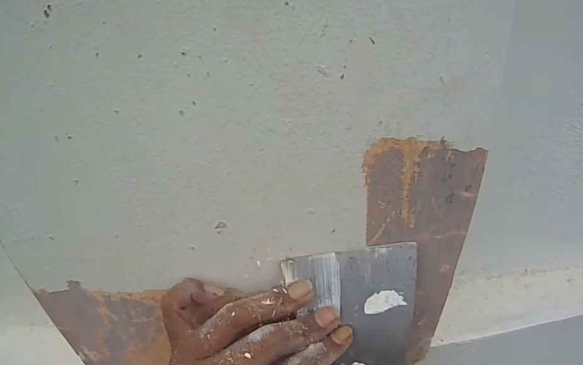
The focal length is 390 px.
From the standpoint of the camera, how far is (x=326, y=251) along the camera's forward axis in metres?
0.197

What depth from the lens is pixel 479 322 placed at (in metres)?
0.274

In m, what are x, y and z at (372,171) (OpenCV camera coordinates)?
(0.037, -0.006, 0.176)

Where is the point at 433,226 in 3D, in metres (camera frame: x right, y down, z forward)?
(0.076, 0.022, 0.196)

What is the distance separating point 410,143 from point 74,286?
0.659 feet

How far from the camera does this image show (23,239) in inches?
6.95

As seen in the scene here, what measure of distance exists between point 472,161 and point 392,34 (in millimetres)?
76

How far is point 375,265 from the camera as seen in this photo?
0.648 feet

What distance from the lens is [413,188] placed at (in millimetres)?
182

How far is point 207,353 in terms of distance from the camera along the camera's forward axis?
0.567ft

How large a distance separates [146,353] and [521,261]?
12.93 inches

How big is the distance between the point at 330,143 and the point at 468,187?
0.252ft

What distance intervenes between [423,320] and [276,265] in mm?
116

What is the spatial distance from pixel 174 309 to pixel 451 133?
161 millimetres

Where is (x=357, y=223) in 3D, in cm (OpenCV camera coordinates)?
(3.3, 2.0, 19.1)

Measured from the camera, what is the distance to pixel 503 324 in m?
0.267

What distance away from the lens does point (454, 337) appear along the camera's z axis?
0.866ft

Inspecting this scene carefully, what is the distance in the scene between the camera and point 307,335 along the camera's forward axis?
0.590ft
